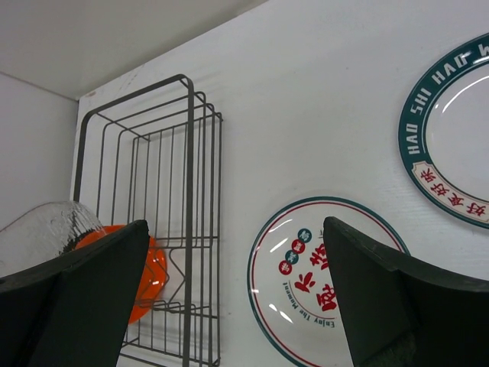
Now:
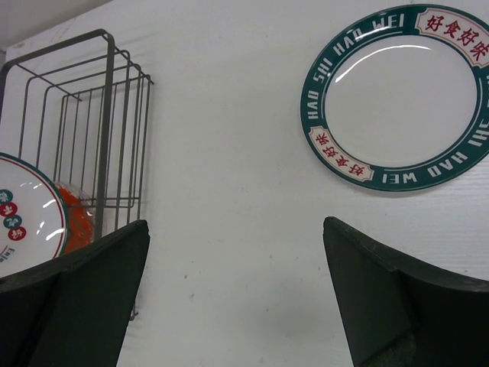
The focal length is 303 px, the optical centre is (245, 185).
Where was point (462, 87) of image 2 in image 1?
out of view
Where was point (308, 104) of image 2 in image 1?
[407, 138]
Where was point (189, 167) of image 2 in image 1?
[270, 207]
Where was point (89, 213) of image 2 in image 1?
[163, 255]
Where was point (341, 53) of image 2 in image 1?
[441, 81]
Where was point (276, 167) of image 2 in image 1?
[371, 206]
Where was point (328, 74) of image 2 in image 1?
[427, 105]
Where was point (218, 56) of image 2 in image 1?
[295, 91]
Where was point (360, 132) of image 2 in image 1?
[473, 166]
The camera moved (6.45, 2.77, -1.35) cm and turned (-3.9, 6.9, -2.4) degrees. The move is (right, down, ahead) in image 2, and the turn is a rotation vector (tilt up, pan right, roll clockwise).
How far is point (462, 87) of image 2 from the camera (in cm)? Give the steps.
Match in image 1: out of view, so can't triangulate
Depth ≈ 29.9 cm
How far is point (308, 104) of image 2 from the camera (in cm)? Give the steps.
Match in image 1: (407, 138)
Lens distortion: small
Without the rotation = (407, 138) rotated by (3.9, -6.9, 2.4) degrees = (366, 126)
Shift in x = 366 - 308 = 58 px
Pixels from centre = 366 - 245 = 121 px
Depth = (focal length * move right - pixels from centre * move ahead) / shift = (303 * 6.45 - 121 * (-1.35)) / 58 = (1954.35 - (-163.35)) / 58 = 2117.7 / 58 = 36.5 cm
